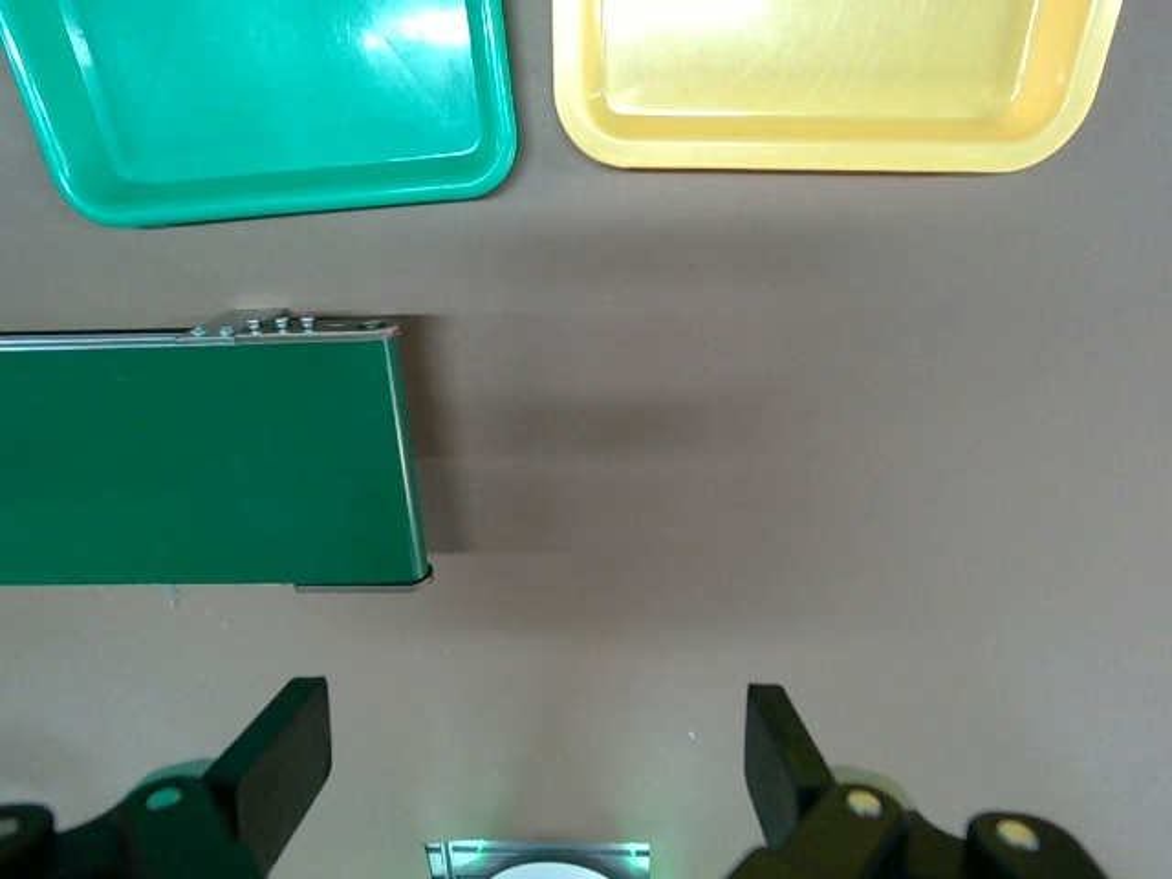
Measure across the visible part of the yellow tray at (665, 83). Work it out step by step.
Real span ~ 26.4 cm
Edge pixels: (555, 86), (1097, 86)
Apparent span = 1097 - 555 = 542 px
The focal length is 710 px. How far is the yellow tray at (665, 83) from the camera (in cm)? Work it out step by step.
Distance = focal length * real span / apparent span = 710 * 26.4 / 542 = 34.6 cm
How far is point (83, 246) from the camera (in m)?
0.42
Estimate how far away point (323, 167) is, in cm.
39.3
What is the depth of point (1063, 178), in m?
0.38
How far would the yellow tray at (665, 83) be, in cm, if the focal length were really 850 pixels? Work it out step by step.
Distance = focal length * real span / apparent span = 850 * 26.4 / 542 = 41.4 cm
